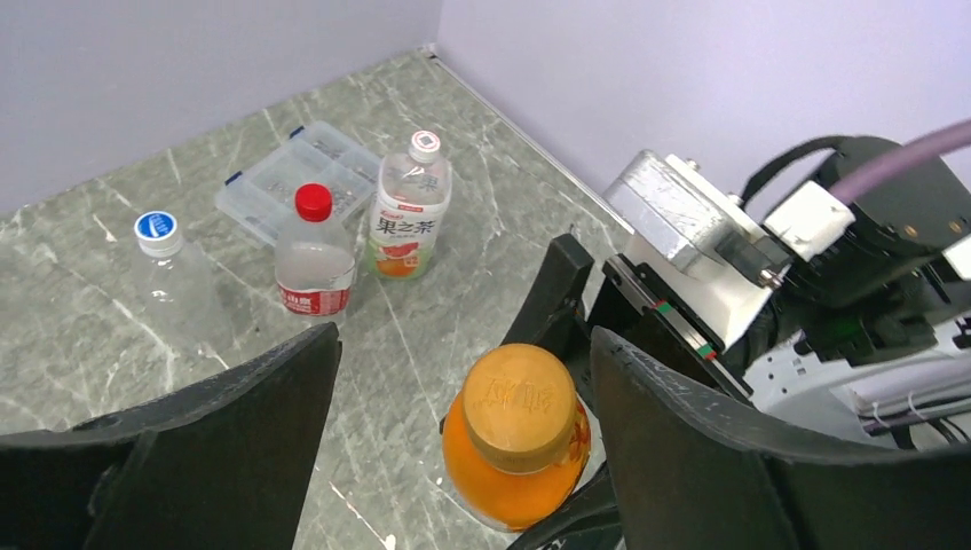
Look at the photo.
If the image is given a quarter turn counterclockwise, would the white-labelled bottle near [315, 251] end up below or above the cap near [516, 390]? below
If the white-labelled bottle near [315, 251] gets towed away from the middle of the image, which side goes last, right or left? right
